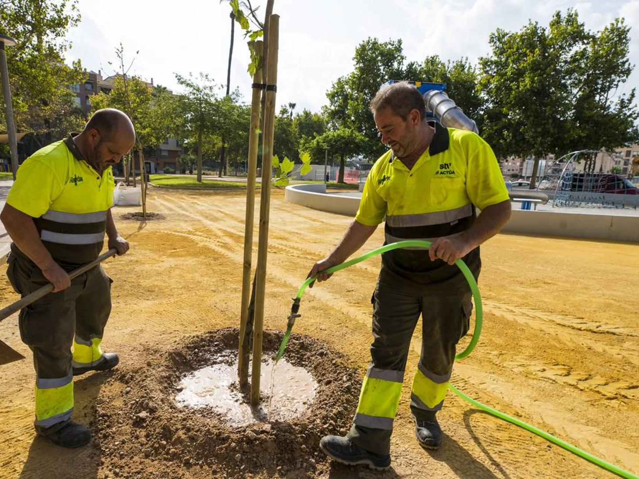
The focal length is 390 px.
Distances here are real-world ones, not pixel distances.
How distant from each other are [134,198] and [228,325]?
1161 cm

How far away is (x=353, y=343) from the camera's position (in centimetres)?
379

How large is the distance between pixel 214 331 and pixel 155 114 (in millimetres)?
18785

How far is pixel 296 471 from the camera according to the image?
7.08 ft

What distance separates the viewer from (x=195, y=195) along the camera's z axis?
19471mm

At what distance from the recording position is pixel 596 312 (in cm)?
502

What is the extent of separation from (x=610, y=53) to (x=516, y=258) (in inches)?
940

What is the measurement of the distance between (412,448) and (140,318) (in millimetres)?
2990

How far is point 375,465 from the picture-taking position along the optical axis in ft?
7.07

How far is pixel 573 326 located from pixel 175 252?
6.24m

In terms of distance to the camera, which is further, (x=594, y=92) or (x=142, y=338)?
(x=594, y=92)

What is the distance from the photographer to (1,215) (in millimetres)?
1924

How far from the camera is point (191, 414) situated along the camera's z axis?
8.12 feet

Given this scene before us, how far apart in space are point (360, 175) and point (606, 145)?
18.0 meters

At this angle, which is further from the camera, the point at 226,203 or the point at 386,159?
the point at 226,203

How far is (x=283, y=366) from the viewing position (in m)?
3.25

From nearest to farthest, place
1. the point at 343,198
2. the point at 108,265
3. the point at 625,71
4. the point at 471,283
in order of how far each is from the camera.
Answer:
1. the point at 471,283
2. the point at 108,265
3. the point at 343,198
4. the point at 625,71

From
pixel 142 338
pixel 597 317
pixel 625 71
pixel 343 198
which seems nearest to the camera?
pixel 142 338

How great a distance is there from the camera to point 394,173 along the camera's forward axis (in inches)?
88.2

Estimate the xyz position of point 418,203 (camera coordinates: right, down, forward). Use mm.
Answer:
(535, -196, 2154)

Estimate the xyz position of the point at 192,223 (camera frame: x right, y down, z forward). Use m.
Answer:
(-3.62, -0.45, 10.79)

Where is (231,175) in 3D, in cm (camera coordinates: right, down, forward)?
(-1216, -874, 5245)

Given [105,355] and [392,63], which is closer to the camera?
[105,355]
